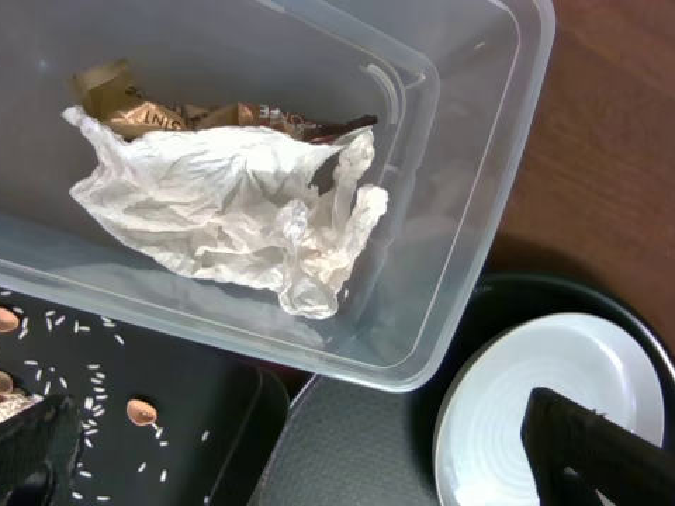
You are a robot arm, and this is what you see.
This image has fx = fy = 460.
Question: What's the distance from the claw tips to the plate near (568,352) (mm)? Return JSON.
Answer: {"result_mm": 310}

